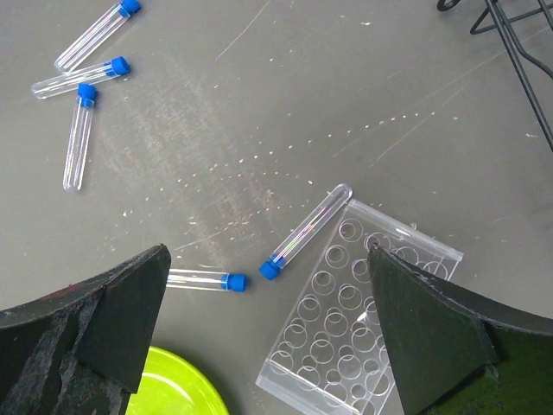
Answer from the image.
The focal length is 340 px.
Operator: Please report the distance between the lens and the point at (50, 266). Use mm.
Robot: 272 millimetres.
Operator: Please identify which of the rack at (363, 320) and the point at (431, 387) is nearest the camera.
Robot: The point at (431, 387).
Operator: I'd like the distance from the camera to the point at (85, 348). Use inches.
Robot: 3.3 inches.
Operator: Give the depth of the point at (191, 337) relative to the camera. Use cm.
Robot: 25.4 centimetres.
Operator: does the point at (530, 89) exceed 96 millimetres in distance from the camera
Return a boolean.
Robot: True
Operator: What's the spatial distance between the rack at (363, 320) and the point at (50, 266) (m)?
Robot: 0.249 metres.
